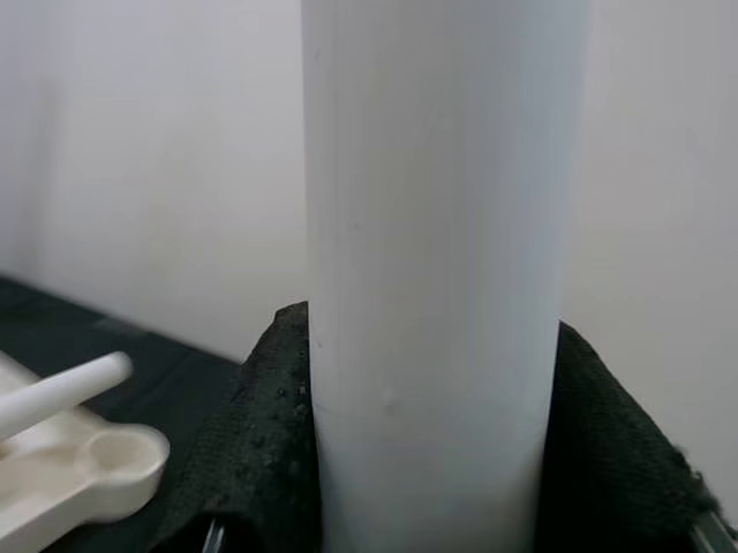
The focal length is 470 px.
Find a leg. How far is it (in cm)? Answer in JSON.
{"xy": [438, 289], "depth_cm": 5.5}
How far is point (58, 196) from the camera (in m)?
0.834
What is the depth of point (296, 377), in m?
0.067
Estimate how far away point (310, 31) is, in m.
0.061
